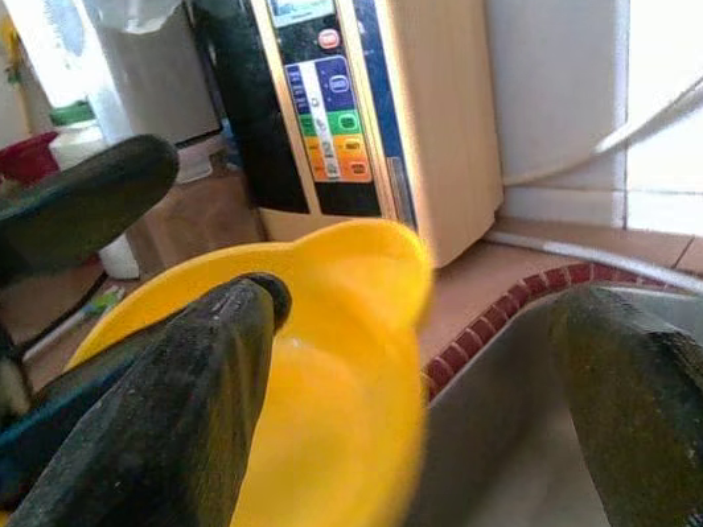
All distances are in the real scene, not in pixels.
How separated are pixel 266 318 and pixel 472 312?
0.334 m

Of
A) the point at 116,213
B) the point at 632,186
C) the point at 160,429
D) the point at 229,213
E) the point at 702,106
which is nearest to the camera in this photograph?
the point at 160,429

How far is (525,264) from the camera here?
45.8cm

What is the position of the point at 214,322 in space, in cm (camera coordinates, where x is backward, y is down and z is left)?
(-7.9, 0.9, 2.0)

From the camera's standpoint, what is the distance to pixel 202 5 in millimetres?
485

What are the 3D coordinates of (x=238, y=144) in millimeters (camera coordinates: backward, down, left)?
(-533, -118, 113)

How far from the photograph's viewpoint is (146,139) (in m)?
0.178

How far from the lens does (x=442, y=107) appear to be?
1.344 feet

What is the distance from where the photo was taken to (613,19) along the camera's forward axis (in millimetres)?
413

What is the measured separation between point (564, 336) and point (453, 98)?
1.180 feet

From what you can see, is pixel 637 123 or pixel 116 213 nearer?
pixel 116 213

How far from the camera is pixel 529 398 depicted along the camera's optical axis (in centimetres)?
43.9

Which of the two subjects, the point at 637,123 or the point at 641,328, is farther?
the point at 637,123

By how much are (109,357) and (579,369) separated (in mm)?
112

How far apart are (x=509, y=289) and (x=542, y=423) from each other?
12.7 cm

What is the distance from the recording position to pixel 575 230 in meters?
0.493

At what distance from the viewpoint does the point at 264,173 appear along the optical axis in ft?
1.714

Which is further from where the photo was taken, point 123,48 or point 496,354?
point 123,48

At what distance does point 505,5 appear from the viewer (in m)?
0.467

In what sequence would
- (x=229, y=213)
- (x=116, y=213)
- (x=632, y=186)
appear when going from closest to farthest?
(x=116, y=213)
(x=632, y=186)
(x=229, y=213)

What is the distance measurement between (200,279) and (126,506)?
144 mm

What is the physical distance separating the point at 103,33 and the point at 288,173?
197 millimetres

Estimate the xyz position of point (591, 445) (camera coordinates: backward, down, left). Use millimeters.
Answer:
(-83, 30, -39)
